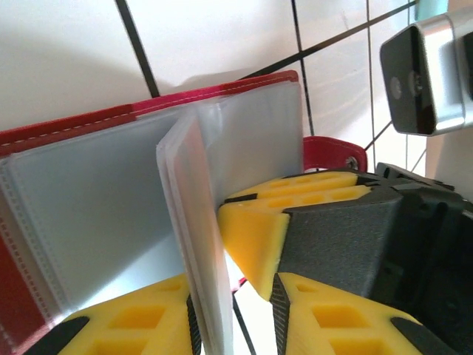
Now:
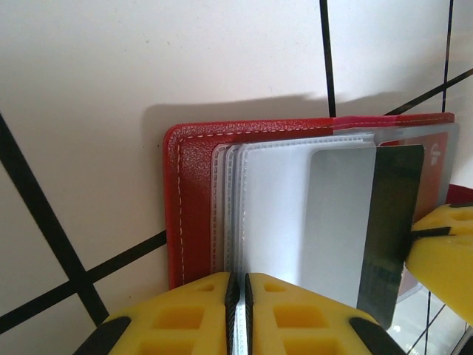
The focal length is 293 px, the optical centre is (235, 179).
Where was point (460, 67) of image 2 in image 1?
[315, 37]
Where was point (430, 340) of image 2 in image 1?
hidden
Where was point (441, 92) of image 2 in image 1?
[297, 61]
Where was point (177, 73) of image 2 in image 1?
out of view
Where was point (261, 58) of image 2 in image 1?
[21, 23]
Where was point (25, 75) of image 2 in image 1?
out of view
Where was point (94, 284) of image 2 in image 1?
out of view
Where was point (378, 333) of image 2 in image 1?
on the gripper
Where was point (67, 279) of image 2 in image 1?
out of view
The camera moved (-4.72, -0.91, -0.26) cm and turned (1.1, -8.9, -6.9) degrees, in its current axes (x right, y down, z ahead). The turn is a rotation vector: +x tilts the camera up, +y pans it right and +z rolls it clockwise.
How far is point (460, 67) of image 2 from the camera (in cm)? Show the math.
Same point in image 1: (315, 37)
Lens distortion: small
Without the rotation = (315, 37) rotated by (-1.1, 8.9, 6.9) degrees = (383, 49)
Parallax in x = 383 - 460 = -77 px
Pixels from centre = 383 - 235 = 148 px
Depth = (focal length * move right - pixels from centre * move ahead) / parallax = (293 * (-4.72) - 148 * (-0.26)) / (-77) = (-1382.96 - (-38.48)) / (-77) = -1344.48 / (-77) = 17.5 cm
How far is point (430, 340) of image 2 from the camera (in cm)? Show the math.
Same point in image 1: hidden, so can't triangulate
Depth by eye ~ 25.9 cm
